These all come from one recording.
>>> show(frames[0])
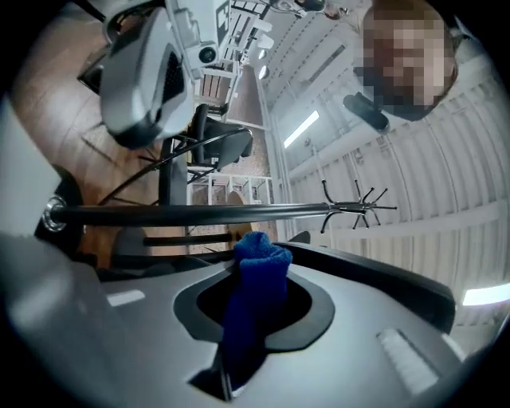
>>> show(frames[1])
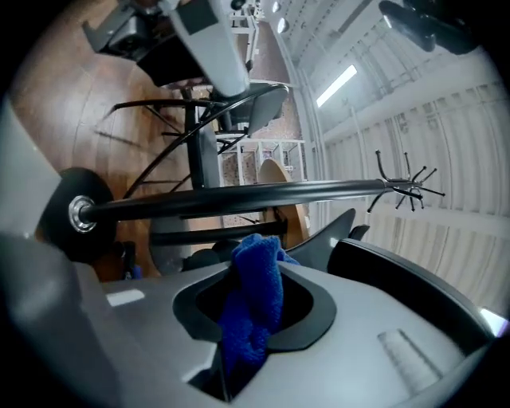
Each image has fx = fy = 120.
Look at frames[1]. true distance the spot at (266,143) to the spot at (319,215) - 2.25 m
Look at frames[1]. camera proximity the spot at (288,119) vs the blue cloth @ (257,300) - The blue cloth @ (257,300)
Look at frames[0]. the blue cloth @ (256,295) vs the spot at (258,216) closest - The blue cloth @ (256,295)
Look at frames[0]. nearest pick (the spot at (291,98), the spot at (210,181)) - The spot at (210,181)
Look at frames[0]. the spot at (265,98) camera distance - 3.98 m
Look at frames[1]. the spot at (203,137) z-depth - 0.40 m
